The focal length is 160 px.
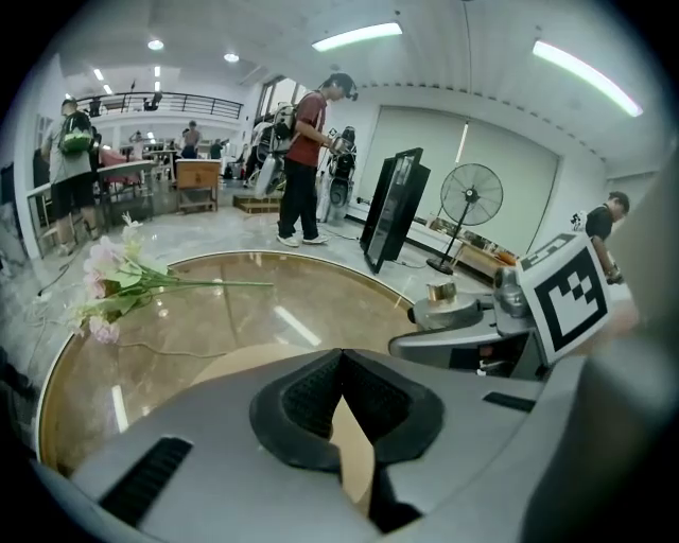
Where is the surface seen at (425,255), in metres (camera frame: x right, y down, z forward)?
(1.375, -0.251, 2.380)

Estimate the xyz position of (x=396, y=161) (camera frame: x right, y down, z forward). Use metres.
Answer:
(0.500, -0.971, 1.222)

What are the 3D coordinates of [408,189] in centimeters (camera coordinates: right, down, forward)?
(49.2, -58.3, 102.2)

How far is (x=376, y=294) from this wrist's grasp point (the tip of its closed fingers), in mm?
260

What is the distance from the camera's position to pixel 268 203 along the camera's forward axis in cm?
246.3

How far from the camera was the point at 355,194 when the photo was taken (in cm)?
320.4

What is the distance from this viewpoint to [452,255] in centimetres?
237.7

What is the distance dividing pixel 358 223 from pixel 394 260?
1694 mm

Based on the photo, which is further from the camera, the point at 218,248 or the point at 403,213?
the point at 403,213

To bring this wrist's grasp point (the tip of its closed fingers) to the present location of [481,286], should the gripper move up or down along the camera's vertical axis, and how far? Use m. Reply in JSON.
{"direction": "down", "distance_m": 0.172}

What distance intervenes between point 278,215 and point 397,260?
190.0cm

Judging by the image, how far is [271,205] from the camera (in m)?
2.475

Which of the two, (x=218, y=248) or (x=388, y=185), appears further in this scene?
(x=388, y=185)

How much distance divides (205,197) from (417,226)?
11.619 feet

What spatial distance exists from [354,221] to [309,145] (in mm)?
2263

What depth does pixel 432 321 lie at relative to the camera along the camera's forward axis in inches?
5.70

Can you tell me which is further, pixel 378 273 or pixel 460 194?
pixel 460 194

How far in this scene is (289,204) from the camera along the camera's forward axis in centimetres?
134.0

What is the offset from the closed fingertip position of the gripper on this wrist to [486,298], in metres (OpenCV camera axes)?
(0.160, -0.021, 0.035)

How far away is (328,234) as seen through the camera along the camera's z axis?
6.694ft

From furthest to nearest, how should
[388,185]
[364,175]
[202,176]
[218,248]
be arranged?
[364,175] → [202,176] → [388,185] → [218,248]

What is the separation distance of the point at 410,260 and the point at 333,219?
1730mm

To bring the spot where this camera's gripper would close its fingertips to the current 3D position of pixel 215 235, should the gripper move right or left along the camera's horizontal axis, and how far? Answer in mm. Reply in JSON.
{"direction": "left", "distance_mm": 1216}

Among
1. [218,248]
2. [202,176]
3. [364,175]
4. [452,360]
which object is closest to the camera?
[452,360]

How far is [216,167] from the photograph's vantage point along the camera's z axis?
65.25 inches

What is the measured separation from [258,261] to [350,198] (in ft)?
10.573

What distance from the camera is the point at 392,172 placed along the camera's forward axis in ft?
4.245
